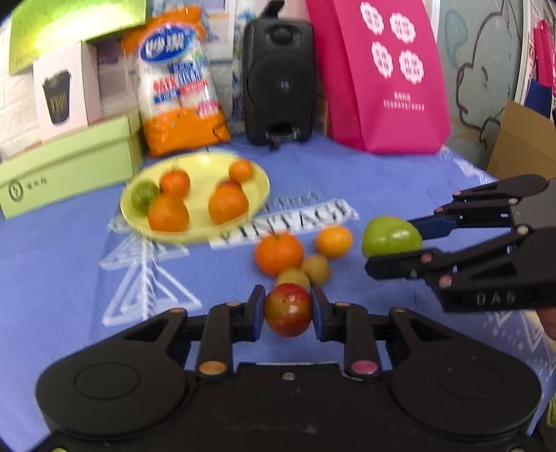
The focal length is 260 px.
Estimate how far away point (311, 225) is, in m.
0.287
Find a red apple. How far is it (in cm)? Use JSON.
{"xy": [288, 309], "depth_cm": 12.6}
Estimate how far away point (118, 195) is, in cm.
31.2
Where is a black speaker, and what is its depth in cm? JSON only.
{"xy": [280, 82], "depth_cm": 38.9}
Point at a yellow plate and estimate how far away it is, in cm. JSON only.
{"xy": [259, 184], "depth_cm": 32.4}
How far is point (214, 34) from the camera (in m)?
0.396
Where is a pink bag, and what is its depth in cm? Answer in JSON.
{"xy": [379, 73], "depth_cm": 40.8}
